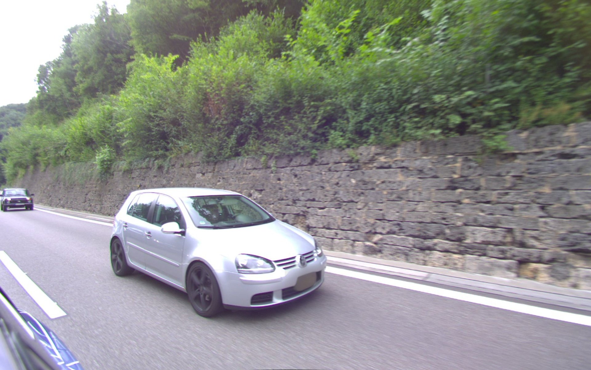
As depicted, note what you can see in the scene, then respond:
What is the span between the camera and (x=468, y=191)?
514 centimetres

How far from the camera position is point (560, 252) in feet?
13.8

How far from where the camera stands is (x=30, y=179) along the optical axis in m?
39.9

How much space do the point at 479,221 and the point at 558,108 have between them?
199 centimetres

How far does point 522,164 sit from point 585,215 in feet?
3.28

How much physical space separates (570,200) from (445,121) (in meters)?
2.24

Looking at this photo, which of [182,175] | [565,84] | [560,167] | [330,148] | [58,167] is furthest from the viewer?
[58,167]

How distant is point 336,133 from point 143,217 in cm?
446

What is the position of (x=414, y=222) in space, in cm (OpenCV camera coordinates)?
(225, 68, 558)

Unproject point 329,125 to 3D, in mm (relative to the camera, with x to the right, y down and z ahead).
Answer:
(997, -1484, 8022)

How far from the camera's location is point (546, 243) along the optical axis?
14.2ft

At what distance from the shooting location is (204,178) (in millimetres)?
10571

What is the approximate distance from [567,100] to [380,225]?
340 centimetres

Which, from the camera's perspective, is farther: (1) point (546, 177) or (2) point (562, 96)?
(2) point (562, 96)

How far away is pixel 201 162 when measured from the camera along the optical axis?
10.8 meters

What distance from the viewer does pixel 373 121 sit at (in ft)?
22.5

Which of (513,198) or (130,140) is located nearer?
(513,198)

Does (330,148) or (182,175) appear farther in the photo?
(182,175)

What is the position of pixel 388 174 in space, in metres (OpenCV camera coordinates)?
(1.96, -0.19, 6.17)

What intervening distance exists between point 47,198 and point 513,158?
3395 centimetres

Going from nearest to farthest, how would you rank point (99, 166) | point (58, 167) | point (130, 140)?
1. point (130, 140)
2. point (99, 166)
3. point (58, 167)

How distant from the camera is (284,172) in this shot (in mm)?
8038

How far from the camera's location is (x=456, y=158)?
5.42 m
